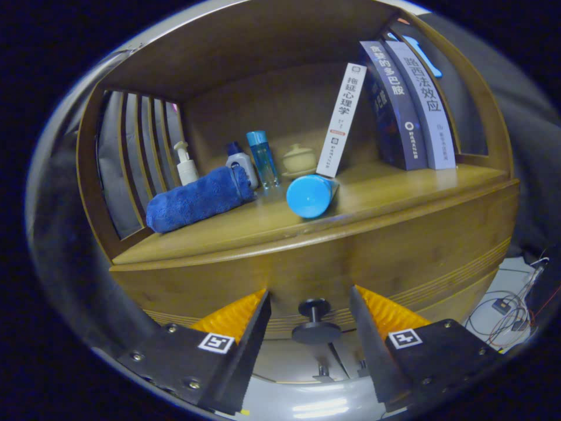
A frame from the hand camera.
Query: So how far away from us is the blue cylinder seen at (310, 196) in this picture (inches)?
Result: 5.4in
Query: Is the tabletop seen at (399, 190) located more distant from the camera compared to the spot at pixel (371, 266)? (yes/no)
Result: yes
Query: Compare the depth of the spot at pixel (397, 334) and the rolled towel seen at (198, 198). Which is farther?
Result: the rolled towel seen at (198, 198)
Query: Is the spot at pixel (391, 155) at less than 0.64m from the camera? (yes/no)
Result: yes
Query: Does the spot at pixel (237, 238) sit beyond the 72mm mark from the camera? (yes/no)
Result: yes
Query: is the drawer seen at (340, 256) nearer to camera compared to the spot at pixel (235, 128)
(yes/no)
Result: yes
